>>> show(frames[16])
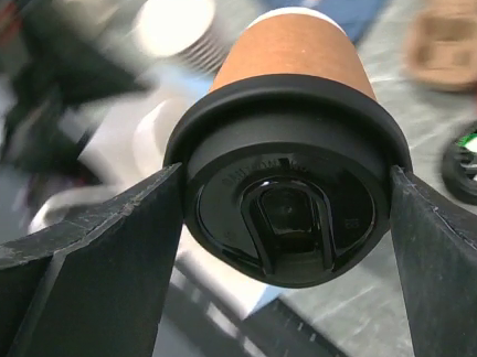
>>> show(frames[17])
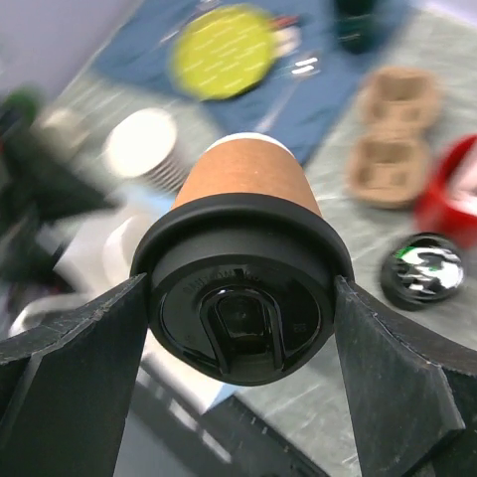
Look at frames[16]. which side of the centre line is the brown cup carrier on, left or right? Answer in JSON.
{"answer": "right"}
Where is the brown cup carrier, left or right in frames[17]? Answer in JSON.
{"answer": "right"}
